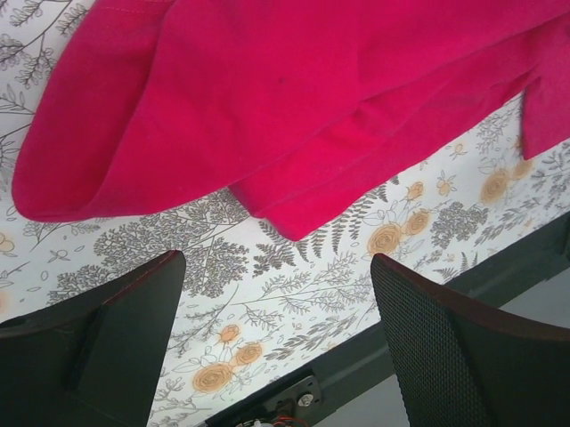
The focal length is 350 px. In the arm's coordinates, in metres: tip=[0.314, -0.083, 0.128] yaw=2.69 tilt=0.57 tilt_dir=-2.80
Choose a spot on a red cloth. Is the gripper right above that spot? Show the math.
Red cloth: pixel (254, 77)
Spot straight below the gripper: (209, 172)
Offset right in the image ~ 0.017 m
Offset up in the image ~ 0.065 m
Image right, in the arm's axes = (cos(yaw), sin(yaw)) = (cos(2.69), sin(2.69)) = (-0.900, 0.436)
Image up, in the arm's axes = (-sin(yaw), cos(yaw)) = (-0.436, -0.900)
Move = offset right * image right + offset up * image up = 0.017 * (-0.900, 0.436) + 0.065 * (-0.436, -0.900) = (-0.044, -0.051) m
New position = tip + move = (0.314, -0.083) + (-0.044, -0.051) = (0.270, -0.134) m
Length of the move = sqrt((-0.044)**2 + (-0.051)**2) = 0.067 m
Lined up (within 0.02 m)? 0.067 >= 0.02, so no
